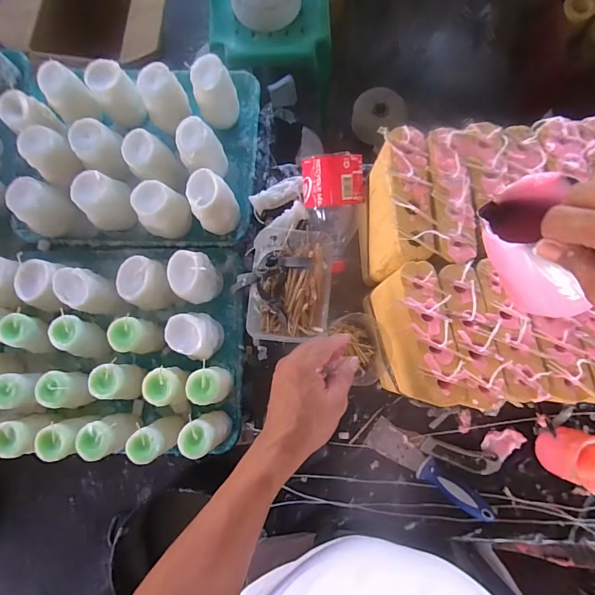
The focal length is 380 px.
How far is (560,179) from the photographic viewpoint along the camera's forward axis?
32.3 cm

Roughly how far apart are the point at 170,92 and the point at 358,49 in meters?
1.15

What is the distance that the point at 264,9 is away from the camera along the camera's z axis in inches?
44.27

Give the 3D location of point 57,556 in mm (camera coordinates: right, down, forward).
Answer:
(-837, 904, 1338)

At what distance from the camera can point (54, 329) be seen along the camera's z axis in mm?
577

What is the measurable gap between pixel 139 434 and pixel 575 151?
26.70 inches

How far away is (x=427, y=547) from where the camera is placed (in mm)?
579

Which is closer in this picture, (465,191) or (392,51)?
(465,191)

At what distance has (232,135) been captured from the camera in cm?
73.0

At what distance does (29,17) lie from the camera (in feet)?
4.35

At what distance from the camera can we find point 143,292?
1.993 feet

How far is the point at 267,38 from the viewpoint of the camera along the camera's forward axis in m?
1.17

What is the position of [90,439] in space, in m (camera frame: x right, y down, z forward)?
(-0.296, 0.202, 0.549)

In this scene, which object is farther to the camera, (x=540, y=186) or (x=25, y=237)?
(x=25, y=237)

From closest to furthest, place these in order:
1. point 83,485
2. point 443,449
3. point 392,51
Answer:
point 443,449, point 83,485, point 392,51

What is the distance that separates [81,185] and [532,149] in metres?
0.65

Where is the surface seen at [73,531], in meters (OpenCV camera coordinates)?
(-0.790, 0.826, 1.355)

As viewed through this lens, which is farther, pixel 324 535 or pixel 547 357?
pixel 324 535

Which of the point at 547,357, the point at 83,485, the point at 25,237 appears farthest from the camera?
the point at 83,485

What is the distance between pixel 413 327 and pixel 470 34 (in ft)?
5.40

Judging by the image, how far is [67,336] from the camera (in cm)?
58.2

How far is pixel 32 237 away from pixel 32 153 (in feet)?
0.52

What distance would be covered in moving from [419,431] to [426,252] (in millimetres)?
309
